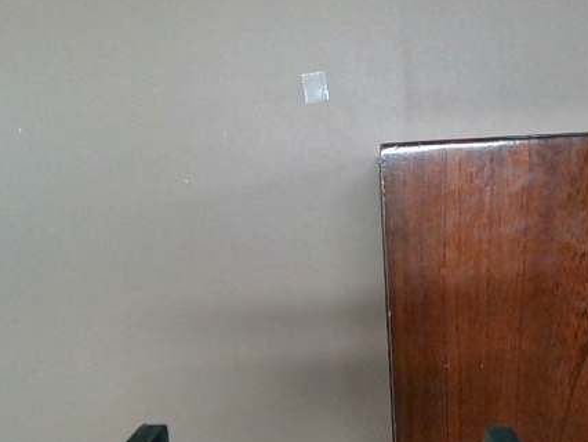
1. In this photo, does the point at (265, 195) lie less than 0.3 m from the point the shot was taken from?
no
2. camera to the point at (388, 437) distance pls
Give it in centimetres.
57.1 cm or so.
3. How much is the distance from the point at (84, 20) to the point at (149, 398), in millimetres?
Roughly 407 mm in a straight line.
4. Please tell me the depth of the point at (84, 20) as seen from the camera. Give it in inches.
About 22.9 in from the camera.
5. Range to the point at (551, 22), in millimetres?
Looks like 517 mm.
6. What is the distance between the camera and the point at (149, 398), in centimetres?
The point at (149, 398) sits about 60.6 cm away.
